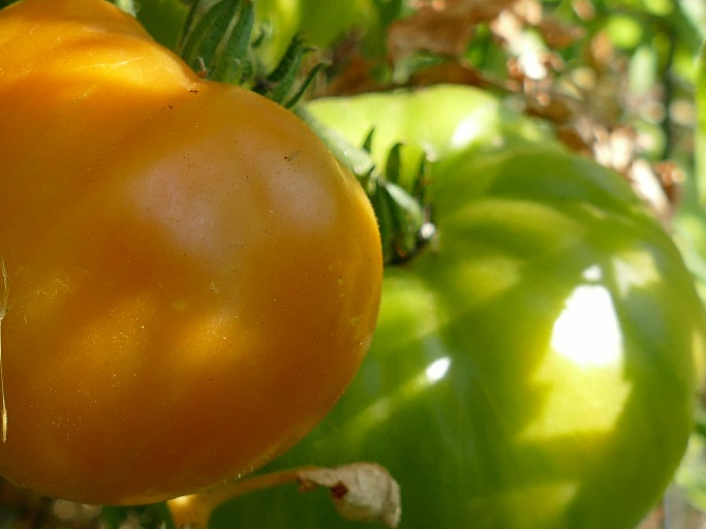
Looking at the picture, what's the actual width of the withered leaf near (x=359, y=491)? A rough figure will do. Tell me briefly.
roughly 1 cm
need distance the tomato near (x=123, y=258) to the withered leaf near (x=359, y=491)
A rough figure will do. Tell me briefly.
approx 6 cm
